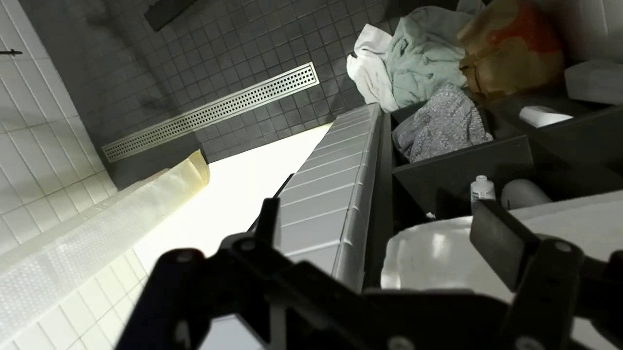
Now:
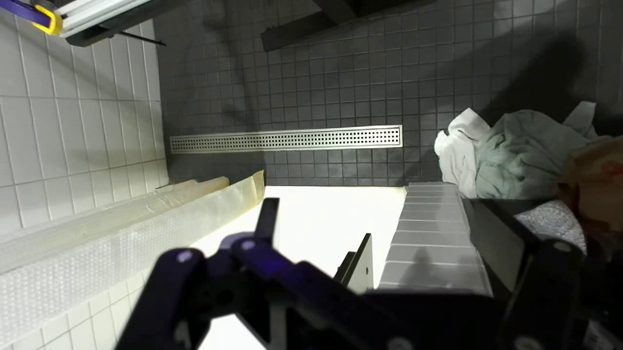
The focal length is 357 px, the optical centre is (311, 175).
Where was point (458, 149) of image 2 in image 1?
[369, 68]
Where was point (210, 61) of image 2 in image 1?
[110, 58]
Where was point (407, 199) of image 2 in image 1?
[328, 131]
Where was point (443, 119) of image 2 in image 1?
[347, 43]
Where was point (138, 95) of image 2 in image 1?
[50, 115]
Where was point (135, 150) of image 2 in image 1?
[68, 171]
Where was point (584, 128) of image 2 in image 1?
[477, 7]
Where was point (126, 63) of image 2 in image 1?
[24, 87]
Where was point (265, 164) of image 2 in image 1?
[200, 143]
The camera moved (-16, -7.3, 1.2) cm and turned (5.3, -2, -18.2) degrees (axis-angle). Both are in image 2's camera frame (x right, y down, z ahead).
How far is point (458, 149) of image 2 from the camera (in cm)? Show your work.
In image 1: (369, 68)
Lens distortion: small
Corrected for the turn = (369, 68) rotated by (-5.3, 2, 18.2) degrees = (405, 127)
Parallax in x = 405 - 458 = -53 px
Pixels from centre = 405 - 311 = 94 px
Depth = (focal length * move right - pixels from centre * move ahead) / parallax = (357 * (-16) - 94 * 1.2) / (-53) = (-5712 - 112.8) / (-53) = -5824.8 / (-53) = 109.9 cm
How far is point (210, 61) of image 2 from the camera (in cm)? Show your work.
In image 1: (110, 58)
Lens distortion: small
Corrected for the turn = (110, 58) rotated by (-5.3, 2, 18.2) degrees = (171, 43)
Parallax in x = 171 - 210 = -39 px
Pixels from centre = 171 - 311 = -140 px
Depth = (focal length * move right - pixels from centre * move ahead) / parallax = (357 * (-16) - (-140) * 1.2) / (-39) = (-5712 - (-168)) / (-39) = -5544 / (-39) = 142.2 cm
